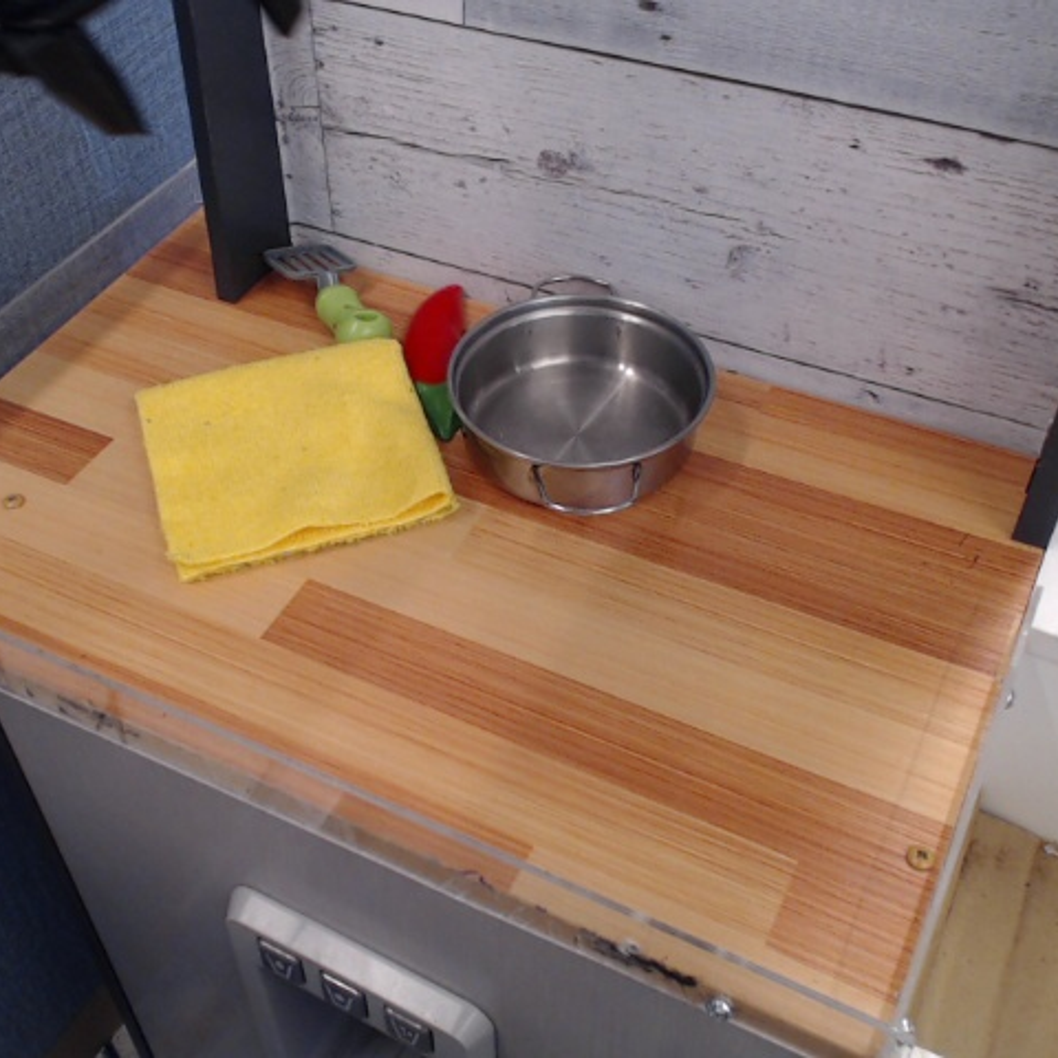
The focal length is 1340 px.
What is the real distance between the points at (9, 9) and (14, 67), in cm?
1.8
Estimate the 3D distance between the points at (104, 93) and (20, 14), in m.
0.032
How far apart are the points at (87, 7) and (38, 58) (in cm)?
2.0
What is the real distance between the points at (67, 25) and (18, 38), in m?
0.013
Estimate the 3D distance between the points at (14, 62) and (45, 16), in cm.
1.6
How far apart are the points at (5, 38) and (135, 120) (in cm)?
4.6
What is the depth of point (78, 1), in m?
0.350
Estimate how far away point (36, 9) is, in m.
0.344
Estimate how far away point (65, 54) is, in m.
0.349
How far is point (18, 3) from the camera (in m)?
0.342
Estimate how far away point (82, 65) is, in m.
0.356
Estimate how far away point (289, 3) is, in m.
0.378
